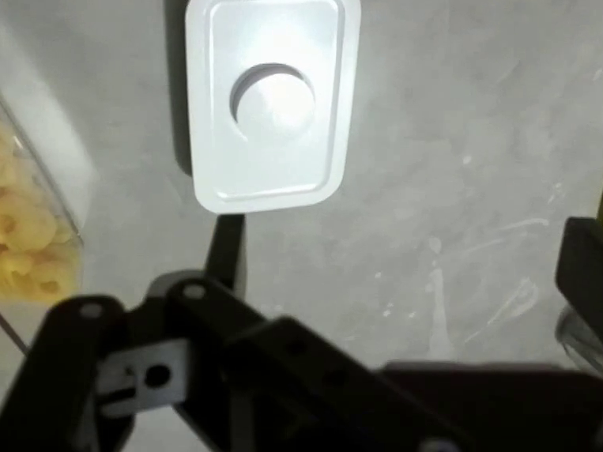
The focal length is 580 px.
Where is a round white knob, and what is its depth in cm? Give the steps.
Pixel: (272, 93)
Edges: (231, 103), (314, 103)
Span in pixels = 314 − 231 = 83 px
Physical span ≈ 5.1 cm
Depth = focal length × physical span ÷ span in pixels = 580 × 5.1 ÷ 83 = 35.6 cm
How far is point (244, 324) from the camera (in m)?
0.103
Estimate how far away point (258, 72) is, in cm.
34.8
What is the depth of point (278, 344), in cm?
9.1
